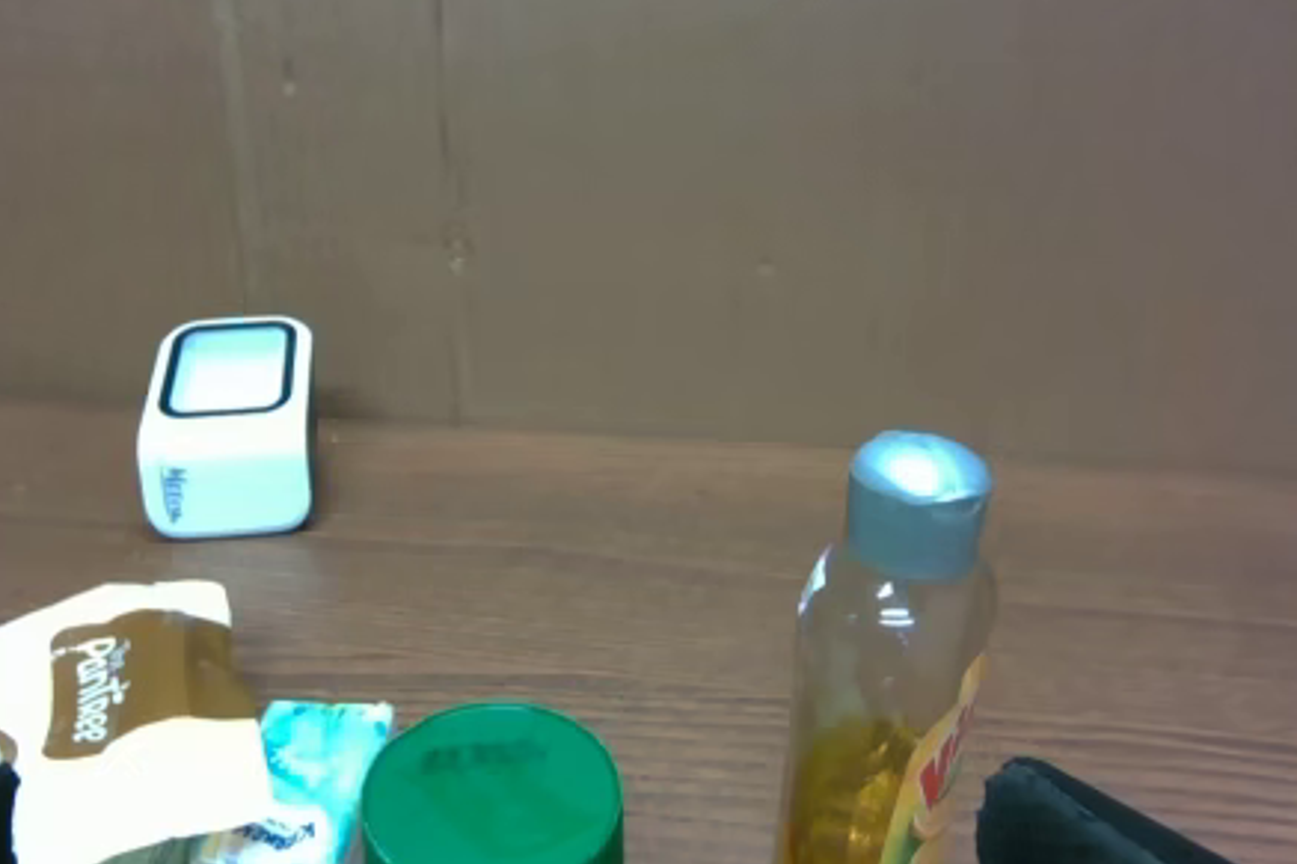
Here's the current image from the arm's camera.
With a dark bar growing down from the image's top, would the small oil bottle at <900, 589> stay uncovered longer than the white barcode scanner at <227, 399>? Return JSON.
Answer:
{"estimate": "yes"}
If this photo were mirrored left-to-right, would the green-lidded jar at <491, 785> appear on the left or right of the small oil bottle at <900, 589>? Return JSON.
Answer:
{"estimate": "right"}
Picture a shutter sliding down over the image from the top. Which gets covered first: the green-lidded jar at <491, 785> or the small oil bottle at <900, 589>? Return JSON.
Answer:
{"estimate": "the small oil bottle"}
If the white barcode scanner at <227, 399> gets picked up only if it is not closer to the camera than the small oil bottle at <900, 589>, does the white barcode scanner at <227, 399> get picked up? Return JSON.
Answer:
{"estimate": "yes"}
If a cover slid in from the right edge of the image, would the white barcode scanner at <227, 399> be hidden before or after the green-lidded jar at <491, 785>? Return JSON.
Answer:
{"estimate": "after"}
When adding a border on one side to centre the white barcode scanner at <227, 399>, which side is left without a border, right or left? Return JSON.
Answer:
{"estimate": "right"}
